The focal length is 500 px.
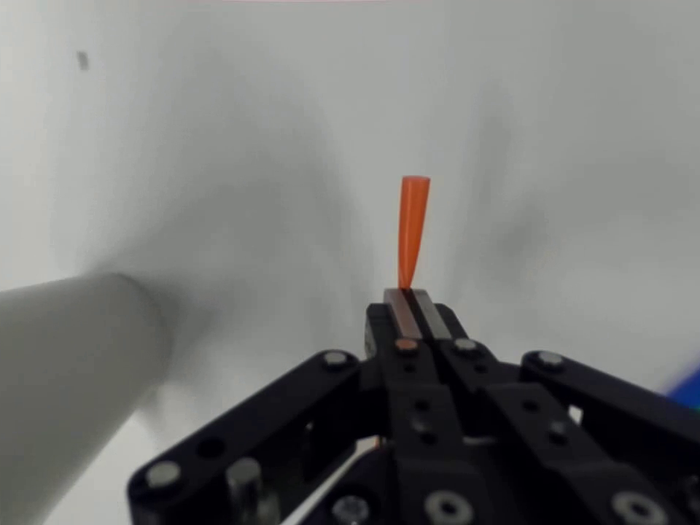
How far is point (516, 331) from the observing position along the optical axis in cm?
19.5

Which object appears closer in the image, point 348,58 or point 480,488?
point 480,488

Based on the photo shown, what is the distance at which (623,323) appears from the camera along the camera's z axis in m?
0.188

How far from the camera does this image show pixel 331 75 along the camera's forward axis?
7.36 inches

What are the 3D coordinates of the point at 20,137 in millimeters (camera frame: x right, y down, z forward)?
(-153, -58, 219)

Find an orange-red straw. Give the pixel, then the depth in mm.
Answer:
(413,226), 169 mm

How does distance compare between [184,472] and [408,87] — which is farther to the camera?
[408,87]

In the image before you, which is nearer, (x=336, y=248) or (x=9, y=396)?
(x=9, y=396)

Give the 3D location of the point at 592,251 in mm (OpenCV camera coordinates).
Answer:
(85, -4, 184)

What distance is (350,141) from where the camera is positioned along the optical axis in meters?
0.191

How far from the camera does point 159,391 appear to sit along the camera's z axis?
23.5 cm

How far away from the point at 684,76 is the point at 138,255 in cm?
21.6

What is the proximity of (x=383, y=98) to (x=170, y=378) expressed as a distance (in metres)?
0.158

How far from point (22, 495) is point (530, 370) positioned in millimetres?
137

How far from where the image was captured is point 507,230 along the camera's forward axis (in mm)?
188

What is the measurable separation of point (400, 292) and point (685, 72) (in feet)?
0.370

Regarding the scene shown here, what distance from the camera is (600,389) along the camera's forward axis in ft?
0.371

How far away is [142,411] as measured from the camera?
0.240 meters
